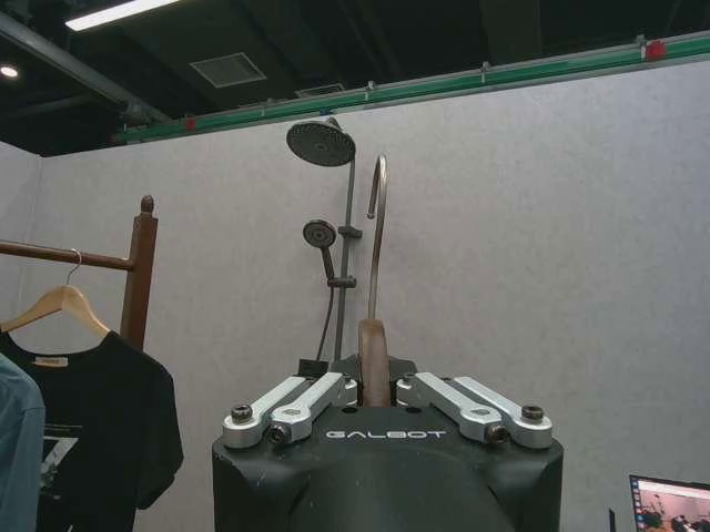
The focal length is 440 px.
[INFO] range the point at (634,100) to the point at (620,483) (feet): 4
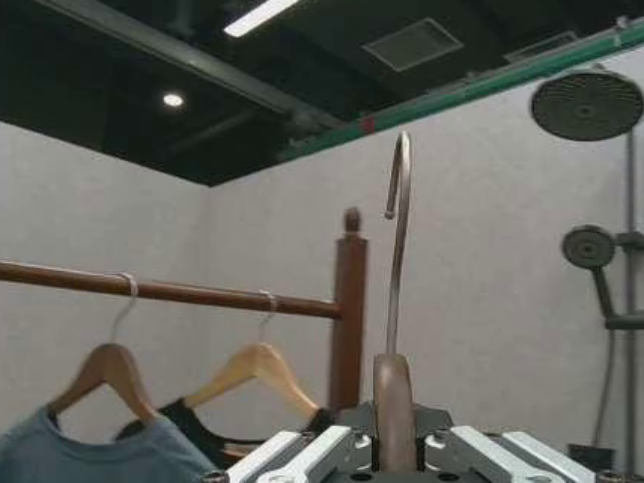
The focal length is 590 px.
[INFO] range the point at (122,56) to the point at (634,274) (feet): 14
